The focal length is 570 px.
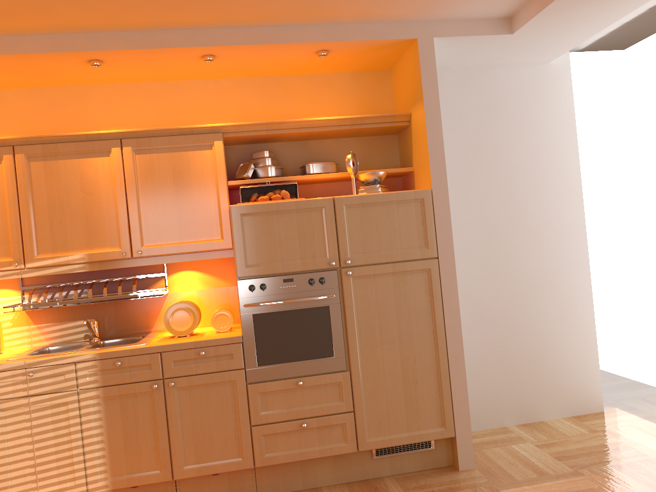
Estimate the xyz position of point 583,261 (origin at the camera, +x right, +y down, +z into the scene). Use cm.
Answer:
(188, 12, 419)

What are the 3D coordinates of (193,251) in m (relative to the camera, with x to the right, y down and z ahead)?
(-0.82, 0.03, 3.44)

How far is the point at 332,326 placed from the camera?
329cm

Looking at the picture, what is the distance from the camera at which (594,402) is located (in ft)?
13.7

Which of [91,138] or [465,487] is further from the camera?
[91,138]

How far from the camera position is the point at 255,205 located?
3234 mm

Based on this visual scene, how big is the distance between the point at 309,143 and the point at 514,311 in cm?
190

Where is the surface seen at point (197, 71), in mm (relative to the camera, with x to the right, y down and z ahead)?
(-829, -1111, 3614)

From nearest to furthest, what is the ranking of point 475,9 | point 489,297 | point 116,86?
point 475,9, point 116,86, point 489,297

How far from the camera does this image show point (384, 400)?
11.0 feet

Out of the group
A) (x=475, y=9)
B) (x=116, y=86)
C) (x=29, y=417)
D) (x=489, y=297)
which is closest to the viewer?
(x=29, y=417)

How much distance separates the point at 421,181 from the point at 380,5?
42.0 inches

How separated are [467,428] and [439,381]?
33 cm

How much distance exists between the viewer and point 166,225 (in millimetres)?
3424

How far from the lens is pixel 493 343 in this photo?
4078 millimetres

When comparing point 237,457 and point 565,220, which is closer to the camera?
point 237,457

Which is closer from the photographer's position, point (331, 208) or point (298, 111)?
point (331, 208)

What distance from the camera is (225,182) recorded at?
3474mm

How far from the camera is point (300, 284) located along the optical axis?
327 cm

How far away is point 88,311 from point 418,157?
232 cm

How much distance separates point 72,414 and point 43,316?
83cm

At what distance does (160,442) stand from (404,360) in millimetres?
1454

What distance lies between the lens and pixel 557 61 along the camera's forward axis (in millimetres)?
4185
